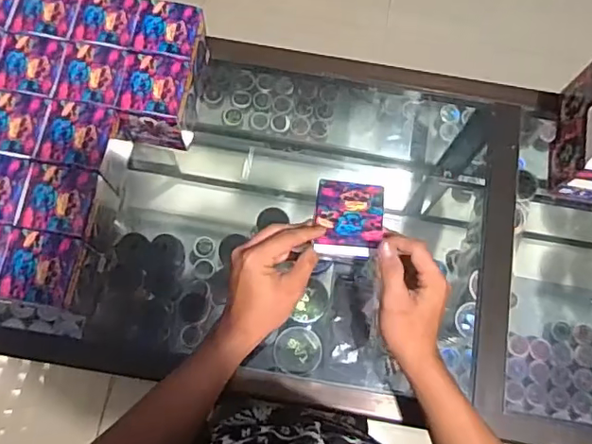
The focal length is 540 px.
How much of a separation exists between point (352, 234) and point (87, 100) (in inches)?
12.72

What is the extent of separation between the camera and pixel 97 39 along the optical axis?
61.3 cm

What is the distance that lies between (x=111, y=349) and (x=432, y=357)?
49.6cm

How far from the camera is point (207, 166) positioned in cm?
126.8

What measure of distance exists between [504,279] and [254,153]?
2.513 ft

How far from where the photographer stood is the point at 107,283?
2.687ft

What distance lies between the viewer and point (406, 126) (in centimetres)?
129.3

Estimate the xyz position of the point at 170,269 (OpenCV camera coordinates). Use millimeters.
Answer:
(-202, 77, 873)

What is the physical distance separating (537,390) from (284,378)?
75.2 cm

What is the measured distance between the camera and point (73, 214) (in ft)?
1.834

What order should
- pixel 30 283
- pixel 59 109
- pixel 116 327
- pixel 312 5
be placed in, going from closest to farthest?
pixel 30 283 → pixel 59 109 → pixel 116 327 → pixel 312 5

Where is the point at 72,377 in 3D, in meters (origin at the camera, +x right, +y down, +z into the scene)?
(-0.902, 0.627, 2.186)

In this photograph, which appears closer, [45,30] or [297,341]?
[45,30]

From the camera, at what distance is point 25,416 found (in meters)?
2.047

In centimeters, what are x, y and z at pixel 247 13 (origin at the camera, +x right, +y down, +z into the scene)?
(-18.0, -77.0, 200.2)

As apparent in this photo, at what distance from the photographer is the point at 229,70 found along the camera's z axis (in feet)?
4.304

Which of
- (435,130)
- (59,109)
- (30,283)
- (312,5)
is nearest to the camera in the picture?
(30,283)

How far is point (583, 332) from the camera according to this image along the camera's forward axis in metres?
1.158

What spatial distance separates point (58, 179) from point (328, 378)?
477mm

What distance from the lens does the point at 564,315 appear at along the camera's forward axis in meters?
1.175

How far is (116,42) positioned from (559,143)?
1.769ft

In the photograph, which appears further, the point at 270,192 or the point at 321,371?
the point at 270,192

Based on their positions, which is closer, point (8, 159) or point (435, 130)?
point (8, 159)
